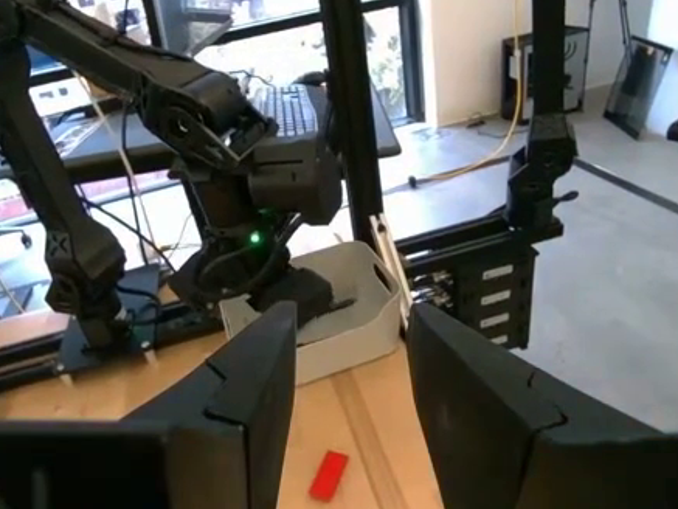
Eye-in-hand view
### How far ahead of your fingertips is the red eraser, counting only the way the gripper faces? No need to be exact. Reply in plain English.
27 cm along the approach axis.

### Tell me the up/down offset of the red eraser relative to the end effector's line of sight in the wrist image. No need to be exact. Reply in plain English.
That's 30 cm down, gripper frame.

